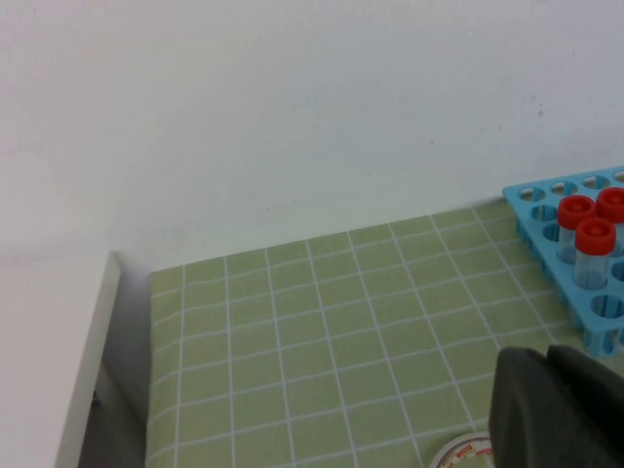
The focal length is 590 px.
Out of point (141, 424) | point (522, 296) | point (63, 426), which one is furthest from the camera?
point (141, 424)

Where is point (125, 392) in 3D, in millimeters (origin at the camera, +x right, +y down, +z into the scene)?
(-276, 224, 875)

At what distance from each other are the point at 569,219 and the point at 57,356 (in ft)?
1.625

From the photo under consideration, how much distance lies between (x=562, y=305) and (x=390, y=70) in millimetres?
300

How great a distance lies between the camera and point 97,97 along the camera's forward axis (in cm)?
60.6

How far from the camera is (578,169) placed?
2.449ft

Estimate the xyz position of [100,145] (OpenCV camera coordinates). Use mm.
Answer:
(-227, -100, 638)

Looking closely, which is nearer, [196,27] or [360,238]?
[196,27]

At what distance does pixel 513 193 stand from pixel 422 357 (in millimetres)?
231

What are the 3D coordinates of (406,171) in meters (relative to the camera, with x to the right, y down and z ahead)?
(0.111, -0.082, 0.713)

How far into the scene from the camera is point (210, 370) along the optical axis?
0.606 m

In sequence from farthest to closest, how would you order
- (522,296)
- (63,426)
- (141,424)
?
(141,424)
(522,296)
(63,426)

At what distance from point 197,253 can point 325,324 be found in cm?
20.8

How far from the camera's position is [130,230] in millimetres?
709

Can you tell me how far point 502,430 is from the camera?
0.108 meters

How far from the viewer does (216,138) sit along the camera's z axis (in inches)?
25.65

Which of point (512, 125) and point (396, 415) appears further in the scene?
point (512, 125)

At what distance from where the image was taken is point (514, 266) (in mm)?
661

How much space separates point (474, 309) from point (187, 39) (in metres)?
0.396

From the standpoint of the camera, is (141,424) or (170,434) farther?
(141,424)

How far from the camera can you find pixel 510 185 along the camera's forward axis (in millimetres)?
746

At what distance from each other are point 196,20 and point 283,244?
0.963 ft

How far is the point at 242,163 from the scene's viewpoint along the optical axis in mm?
675
